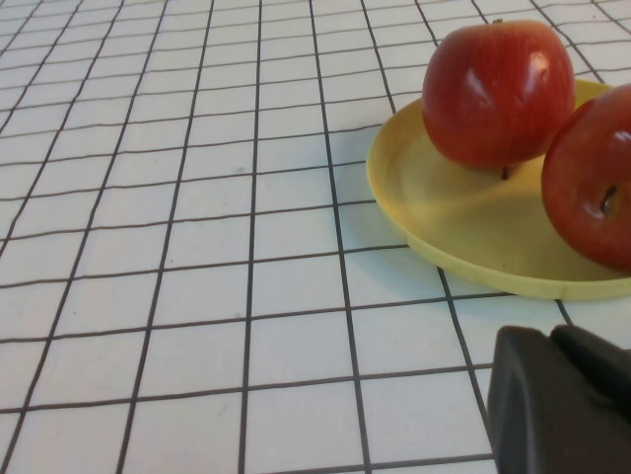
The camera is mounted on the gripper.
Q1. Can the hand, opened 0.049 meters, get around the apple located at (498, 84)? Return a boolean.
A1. False

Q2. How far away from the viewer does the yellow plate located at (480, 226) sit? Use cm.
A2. Close to 31.3 centimeters.

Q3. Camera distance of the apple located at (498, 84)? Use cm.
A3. I'd estimate 29.7 centimeters.

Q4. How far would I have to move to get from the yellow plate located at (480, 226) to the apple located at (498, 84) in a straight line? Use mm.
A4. About 72 millimeters apart.

